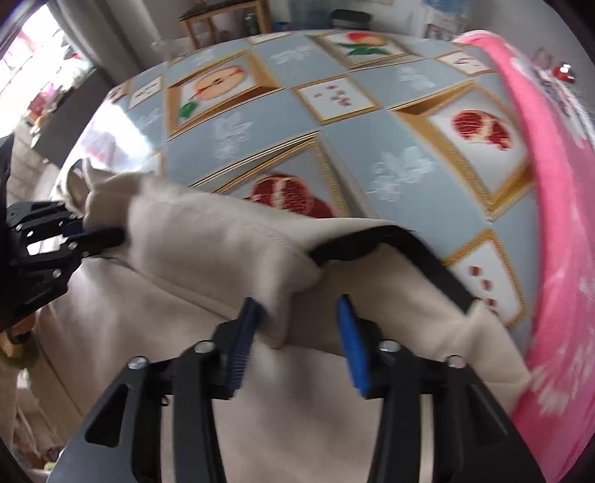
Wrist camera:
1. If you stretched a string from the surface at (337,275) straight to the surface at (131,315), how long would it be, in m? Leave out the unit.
0.138
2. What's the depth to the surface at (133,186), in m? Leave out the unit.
0.149
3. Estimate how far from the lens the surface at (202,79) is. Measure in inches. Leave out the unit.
9.2
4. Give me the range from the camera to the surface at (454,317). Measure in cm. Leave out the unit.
10.4
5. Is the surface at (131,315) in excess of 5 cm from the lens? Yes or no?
Yes
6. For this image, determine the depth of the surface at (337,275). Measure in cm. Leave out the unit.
12.6
